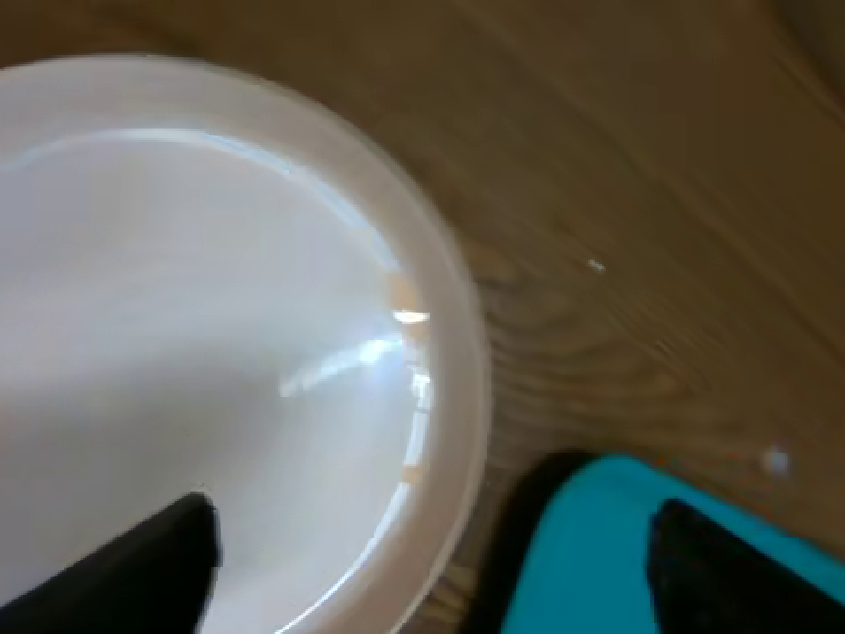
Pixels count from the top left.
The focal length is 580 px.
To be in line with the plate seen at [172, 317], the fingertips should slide 7.8 cm to the left.
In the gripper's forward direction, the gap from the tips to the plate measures 8.4 cm.
